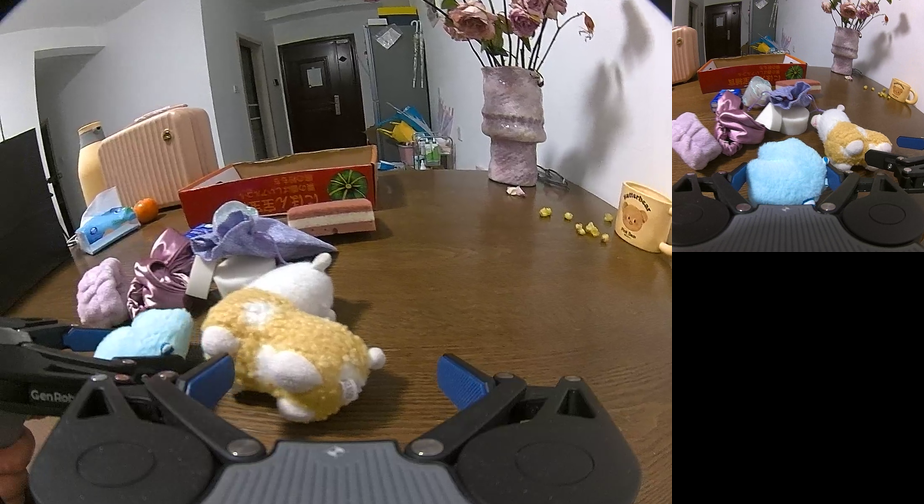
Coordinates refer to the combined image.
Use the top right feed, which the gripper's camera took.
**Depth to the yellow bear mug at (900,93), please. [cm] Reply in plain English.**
Measured from the camera, the yellow bear mug at (900,93) is 46.9 cm away.

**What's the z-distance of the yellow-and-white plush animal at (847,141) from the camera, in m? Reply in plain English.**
Seen from the camera, the yellow-and-white plush animal at (847,141) lies at a depth of 0.161 m.

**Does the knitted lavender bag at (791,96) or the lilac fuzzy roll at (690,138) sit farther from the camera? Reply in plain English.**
Between the knitted lavender bag at (791,96) and the lilac fuzzy roll at (690,138), the more distant from the lens is the knitted lavender bag.

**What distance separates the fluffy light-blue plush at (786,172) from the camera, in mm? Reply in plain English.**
The range from the camera to the fluffy light-blue plush at (786,172) is 107 mm.

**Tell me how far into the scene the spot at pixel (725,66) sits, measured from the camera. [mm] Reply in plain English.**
Looking through the camera, the spot at pixel (725,66) is about 515 mm away.

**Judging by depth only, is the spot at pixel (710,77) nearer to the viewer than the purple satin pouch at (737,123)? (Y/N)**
N.

